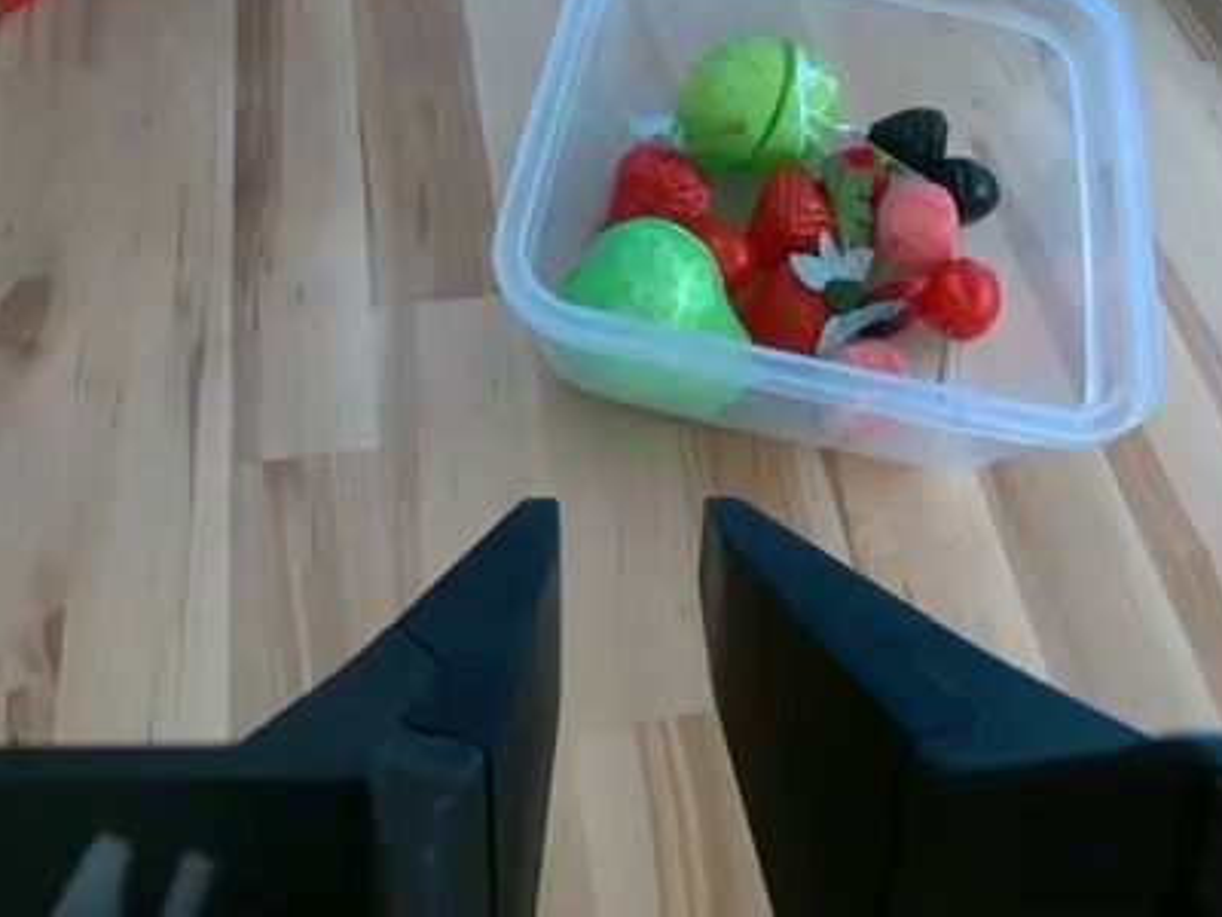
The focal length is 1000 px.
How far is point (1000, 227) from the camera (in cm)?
34.5
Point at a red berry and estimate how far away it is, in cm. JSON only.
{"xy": [792, 218], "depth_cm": 30.5}
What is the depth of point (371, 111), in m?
0.349
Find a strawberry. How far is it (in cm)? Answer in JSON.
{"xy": [658, 181], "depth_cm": 31.8}
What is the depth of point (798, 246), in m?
0.307
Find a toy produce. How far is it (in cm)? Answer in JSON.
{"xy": [759, 108], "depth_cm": 31.3}
